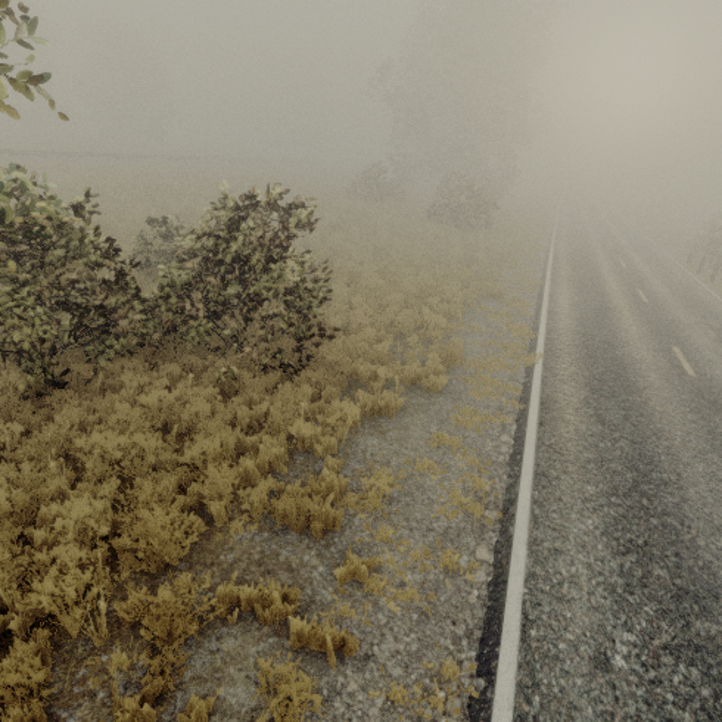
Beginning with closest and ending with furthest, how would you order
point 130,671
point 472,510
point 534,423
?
point 130,671 → point 472,510 → point 534,423

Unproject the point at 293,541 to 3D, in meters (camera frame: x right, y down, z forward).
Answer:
(-0.85, 2.24, 6.04)

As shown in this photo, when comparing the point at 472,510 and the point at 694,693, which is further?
the point at 472,510

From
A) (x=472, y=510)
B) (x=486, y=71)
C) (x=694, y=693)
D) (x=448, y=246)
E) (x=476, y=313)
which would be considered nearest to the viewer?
(x=694, y=693)

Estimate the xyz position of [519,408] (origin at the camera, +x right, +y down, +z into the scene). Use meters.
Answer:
(3.24, 0.95, 9.93)

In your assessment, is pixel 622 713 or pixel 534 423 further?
pixel 534 423

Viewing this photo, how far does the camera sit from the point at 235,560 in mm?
5667

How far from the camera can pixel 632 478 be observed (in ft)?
26.2

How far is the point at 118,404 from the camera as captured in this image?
304 inches

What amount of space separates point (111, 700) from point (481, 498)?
16.7ft

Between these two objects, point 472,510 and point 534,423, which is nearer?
point 472,510

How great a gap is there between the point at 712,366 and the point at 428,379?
867cm

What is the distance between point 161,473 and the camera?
6.64 metres

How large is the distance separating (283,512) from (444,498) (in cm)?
256

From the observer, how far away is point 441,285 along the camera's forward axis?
16.4 m

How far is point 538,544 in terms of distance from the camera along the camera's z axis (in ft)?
21.1

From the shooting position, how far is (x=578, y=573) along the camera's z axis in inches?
238

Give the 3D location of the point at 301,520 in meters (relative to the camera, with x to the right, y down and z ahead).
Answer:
(-0.75, 1.98, 6.03)

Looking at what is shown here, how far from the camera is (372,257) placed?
19.5 metres
